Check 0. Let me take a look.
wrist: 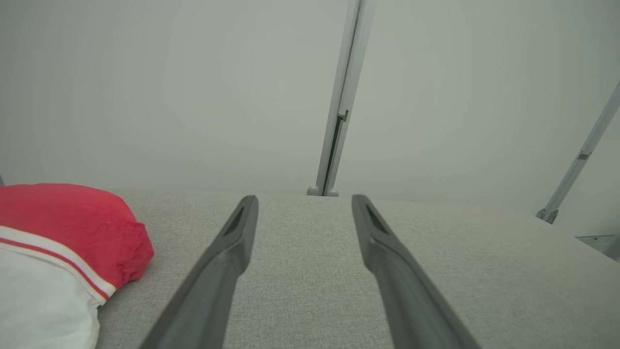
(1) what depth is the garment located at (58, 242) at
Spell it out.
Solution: seven inches
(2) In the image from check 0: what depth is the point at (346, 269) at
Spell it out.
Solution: eleven inches
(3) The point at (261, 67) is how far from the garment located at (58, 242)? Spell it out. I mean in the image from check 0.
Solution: twenty-three inches
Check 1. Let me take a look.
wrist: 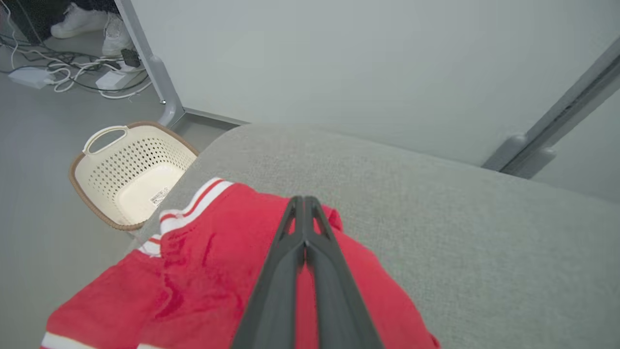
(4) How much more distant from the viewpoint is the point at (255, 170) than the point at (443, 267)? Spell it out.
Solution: two inches
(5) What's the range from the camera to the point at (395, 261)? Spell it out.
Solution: eight inches
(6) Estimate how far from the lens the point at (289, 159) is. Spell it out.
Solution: ten inches
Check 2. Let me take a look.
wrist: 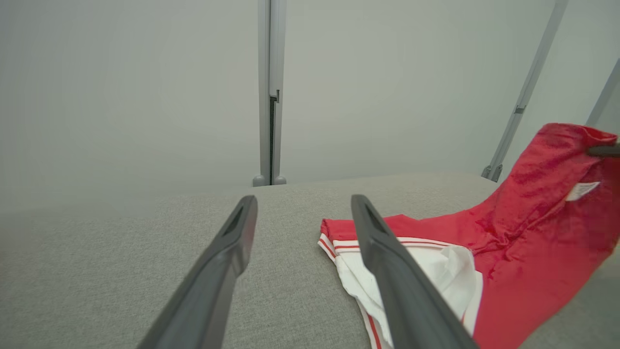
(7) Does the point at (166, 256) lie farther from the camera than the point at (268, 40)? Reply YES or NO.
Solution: NO
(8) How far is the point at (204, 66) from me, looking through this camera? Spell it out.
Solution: twenty-two inches
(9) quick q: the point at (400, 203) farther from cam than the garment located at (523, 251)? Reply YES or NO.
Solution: YES
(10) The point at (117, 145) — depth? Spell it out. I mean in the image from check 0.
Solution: twenty-five inches
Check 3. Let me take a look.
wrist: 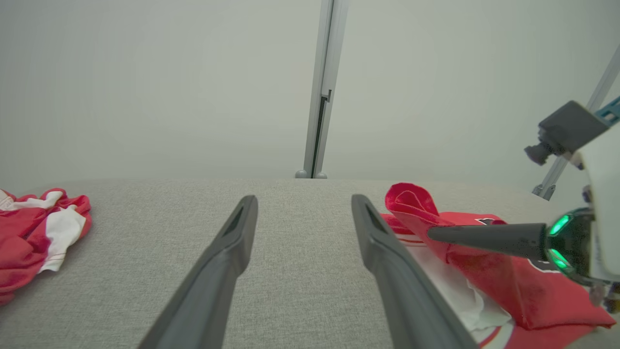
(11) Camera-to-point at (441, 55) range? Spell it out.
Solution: twenty-seven inches
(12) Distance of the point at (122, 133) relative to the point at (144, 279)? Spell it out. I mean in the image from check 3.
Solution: twenty-four inches
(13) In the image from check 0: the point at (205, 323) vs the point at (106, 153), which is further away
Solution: the point at (106, 153)
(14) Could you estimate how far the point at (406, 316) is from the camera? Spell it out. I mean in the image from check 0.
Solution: two inches
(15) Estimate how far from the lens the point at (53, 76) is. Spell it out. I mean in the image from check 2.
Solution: nineteen inches
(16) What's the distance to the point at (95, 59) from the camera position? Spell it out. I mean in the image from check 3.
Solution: twenty-one inches
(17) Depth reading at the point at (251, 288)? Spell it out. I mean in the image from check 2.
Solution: nine inches
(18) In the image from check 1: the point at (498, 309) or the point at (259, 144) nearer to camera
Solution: the point at (498, 309)
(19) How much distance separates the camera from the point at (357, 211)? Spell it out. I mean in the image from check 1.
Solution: nine inches
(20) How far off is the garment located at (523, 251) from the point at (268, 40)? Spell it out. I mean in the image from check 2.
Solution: twenty-six inches
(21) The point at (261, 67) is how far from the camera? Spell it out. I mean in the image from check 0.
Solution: twenty-four inches
